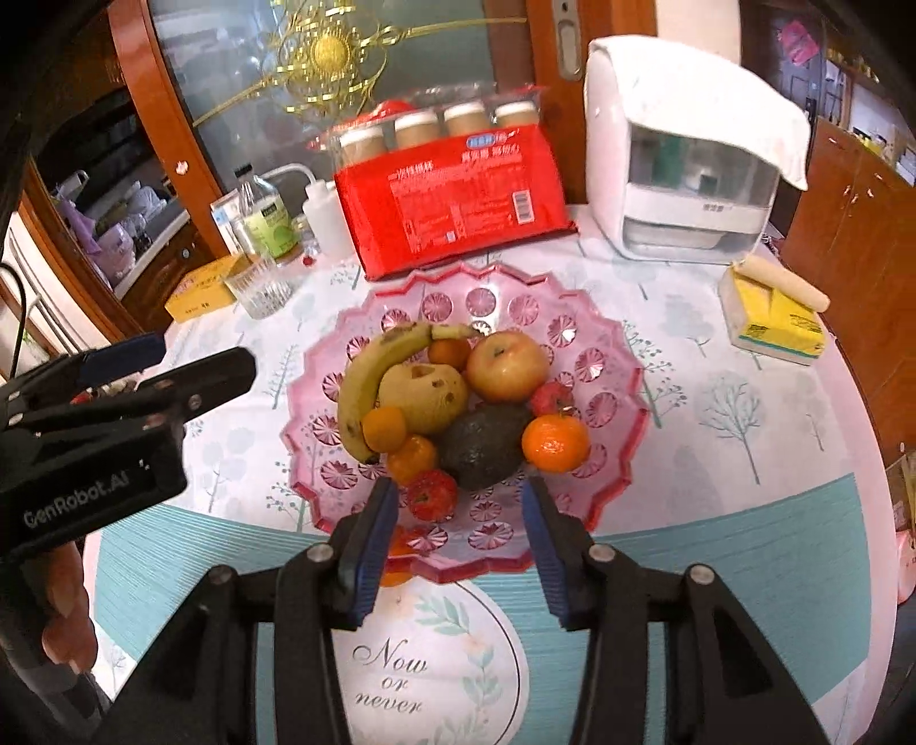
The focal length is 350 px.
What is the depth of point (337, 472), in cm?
24.9
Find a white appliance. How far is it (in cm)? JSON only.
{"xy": [691, 143], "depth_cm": 25.0}
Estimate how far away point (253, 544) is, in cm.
26.7
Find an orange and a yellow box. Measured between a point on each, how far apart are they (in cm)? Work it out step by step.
Orange: at (555, 440), depth: about 21.7 cm
Yellow box: at (201, 293), depth: about 47.5 cm
Gap in the image plane: about 55.4 cm
Depth gap = 47.5 - 21.7 = 25.8 cm
Total distance = sqrt(gap in the image plane^2 + depth gap^2) = sqrt(55.4^2 + 25.8^2) = 61.1 cm
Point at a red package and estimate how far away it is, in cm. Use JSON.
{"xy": [446, 197], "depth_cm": 37.1}
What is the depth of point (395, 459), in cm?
24.8
